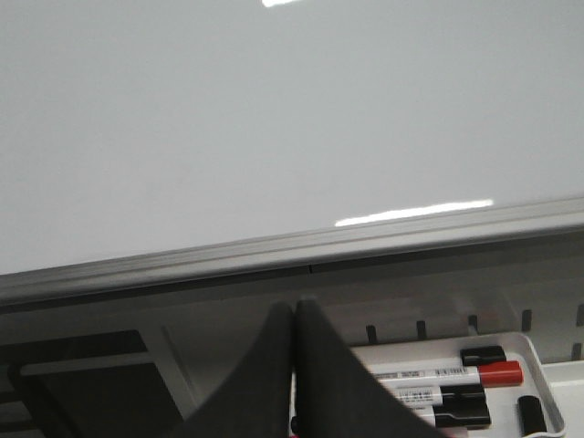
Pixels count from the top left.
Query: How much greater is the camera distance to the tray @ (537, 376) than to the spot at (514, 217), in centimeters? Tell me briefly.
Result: 7.1 cm, approximately.
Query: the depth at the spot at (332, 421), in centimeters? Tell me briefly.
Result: 6.4 cm or so.
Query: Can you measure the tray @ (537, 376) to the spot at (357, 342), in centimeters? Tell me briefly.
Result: roughly 13.5 cm
